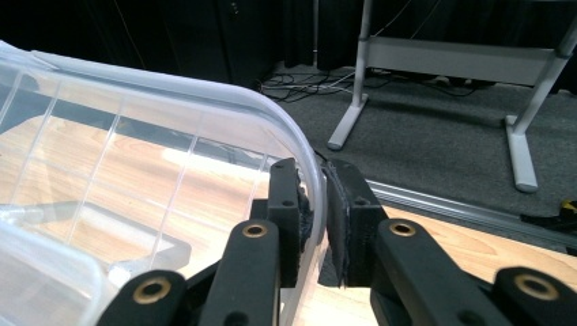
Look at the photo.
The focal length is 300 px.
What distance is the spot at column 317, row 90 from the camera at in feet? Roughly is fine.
Around 6 ft
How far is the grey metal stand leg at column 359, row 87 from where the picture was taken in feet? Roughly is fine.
Around 5 ft
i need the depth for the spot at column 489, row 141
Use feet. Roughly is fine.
Around 5 ft
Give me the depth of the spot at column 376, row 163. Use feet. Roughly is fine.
Around 4 ft
